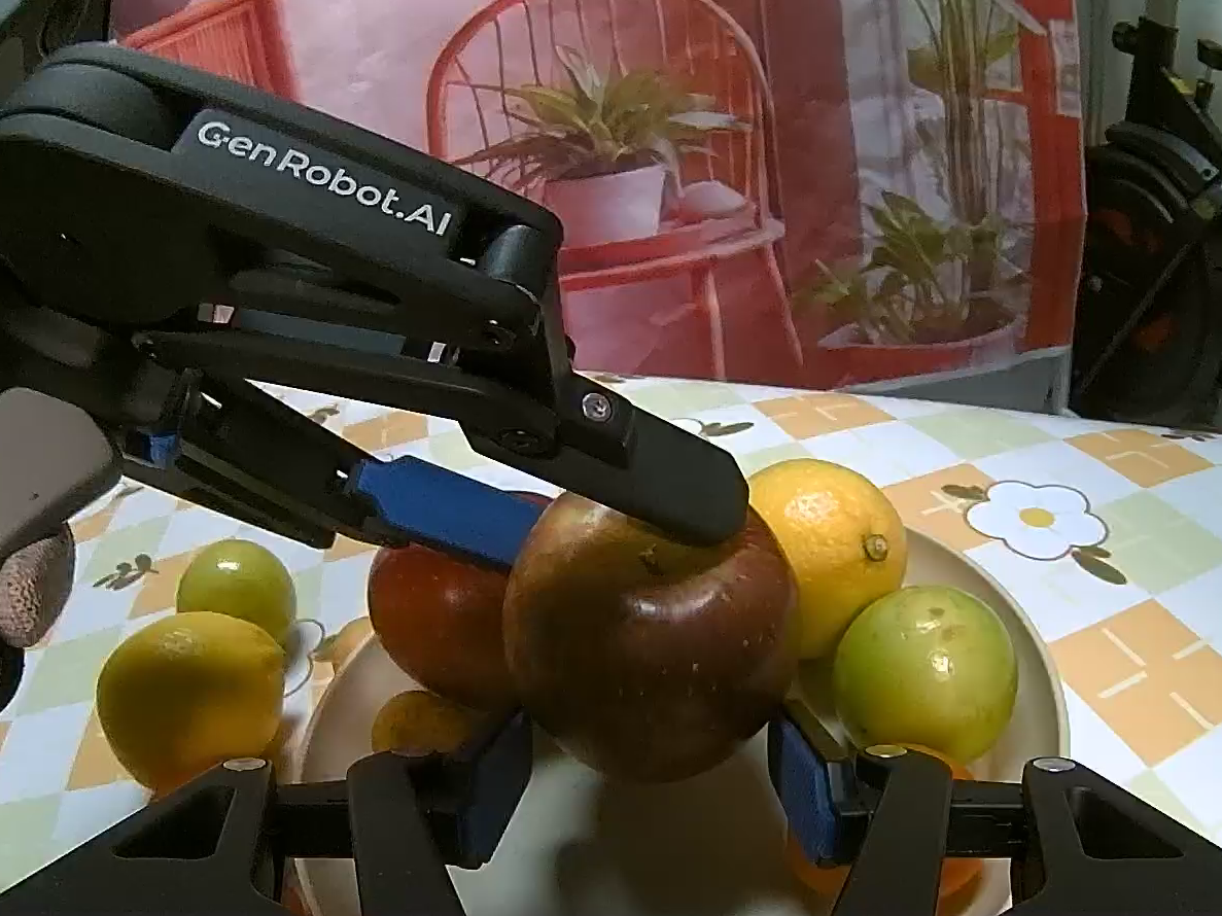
1. If this picture were projected onto a translucent screen, which side would the lemon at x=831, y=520 be on for someone watching from behind it: right or left?
Left
2. If the camera's view of one object were obstructed by the other after lining them up, which would be getting obstructed, the lemon or the dark apple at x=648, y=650?
The lemon
3. Trimming the picture strip by strip from its top, does the green fruit at x=929, y=664 survive longer than the lemon?
Yes
